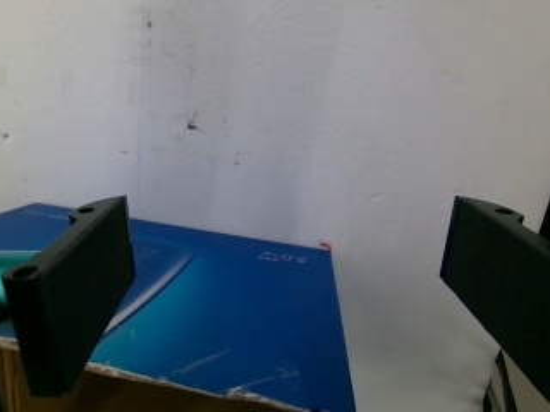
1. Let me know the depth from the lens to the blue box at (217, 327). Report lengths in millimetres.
170
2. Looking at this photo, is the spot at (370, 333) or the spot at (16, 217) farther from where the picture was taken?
spot at (370, 333)
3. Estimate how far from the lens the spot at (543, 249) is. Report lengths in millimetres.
76
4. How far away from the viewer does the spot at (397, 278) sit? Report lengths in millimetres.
293
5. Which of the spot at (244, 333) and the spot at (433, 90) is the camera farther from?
spot at (433, 90)
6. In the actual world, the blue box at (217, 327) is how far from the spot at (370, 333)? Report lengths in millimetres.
178
